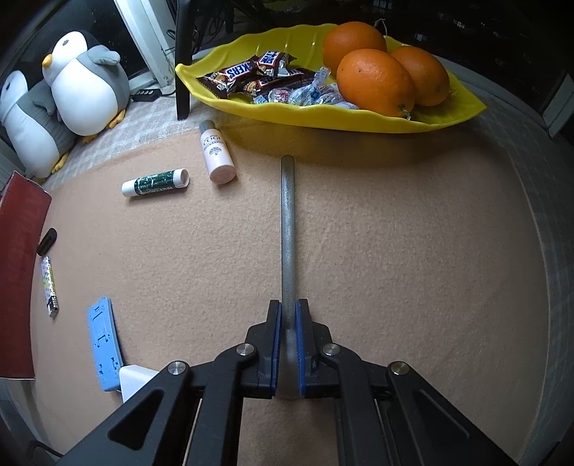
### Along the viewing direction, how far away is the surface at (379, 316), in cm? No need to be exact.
roughly 13 cm

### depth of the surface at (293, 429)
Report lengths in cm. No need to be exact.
roughly 11 cm

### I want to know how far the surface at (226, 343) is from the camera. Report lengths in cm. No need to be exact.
roughly 13 cm

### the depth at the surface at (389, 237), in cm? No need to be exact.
roughly 14 cm

